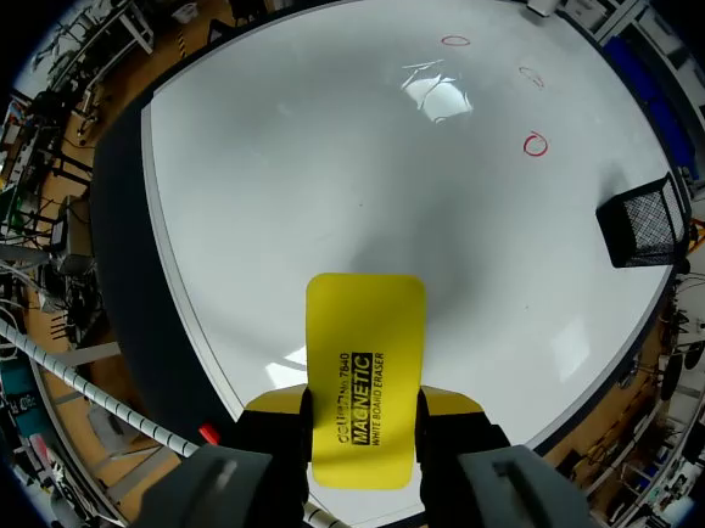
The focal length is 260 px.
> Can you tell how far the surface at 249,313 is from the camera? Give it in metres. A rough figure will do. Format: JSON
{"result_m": 0.18}
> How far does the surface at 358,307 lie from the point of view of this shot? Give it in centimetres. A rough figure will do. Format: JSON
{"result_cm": 9}
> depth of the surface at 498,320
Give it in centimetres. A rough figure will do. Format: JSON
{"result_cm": 17}
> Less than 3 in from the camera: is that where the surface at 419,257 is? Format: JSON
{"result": false}
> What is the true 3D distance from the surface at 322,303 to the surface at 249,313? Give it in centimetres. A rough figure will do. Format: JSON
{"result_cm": 11}
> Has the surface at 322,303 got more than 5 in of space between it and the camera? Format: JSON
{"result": false}
